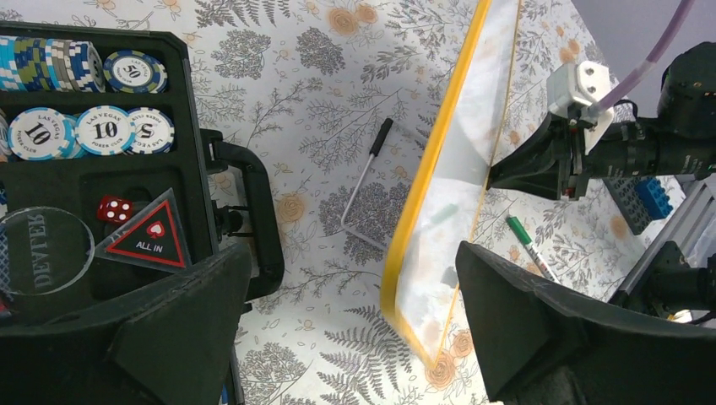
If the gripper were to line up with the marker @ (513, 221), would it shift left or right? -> right
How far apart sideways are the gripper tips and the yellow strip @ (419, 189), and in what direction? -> 2.7 cm right
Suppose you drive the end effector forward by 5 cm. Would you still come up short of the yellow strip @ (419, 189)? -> nope
